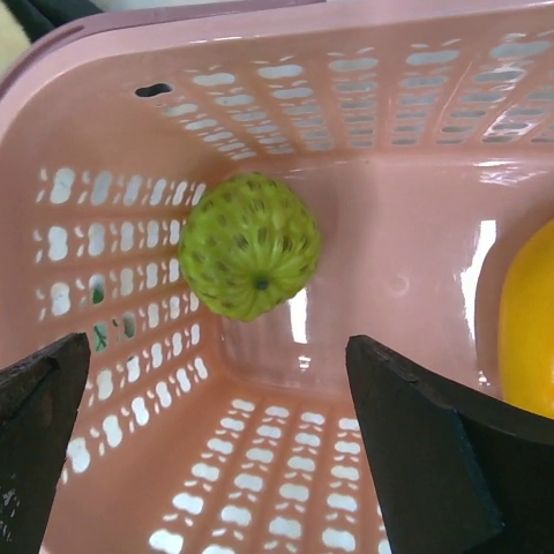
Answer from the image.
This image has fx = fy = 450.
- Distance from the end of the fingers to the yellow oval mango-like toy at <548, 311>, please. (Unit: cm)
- About 16.1 centimeters.
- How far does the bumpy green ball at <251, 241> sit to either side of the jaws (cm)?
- Right: 1.4 centimeters.
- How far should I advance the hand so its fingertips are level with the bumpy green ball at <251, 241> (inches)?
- About 2.8 inches.
